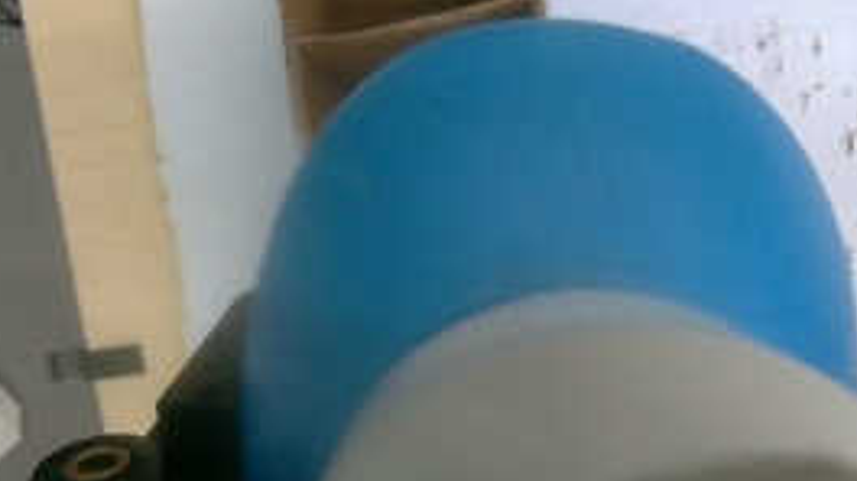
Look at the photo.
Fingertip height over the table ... 340mm
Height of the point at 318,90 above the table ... 163mm
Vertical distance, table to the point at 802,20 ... 0mm
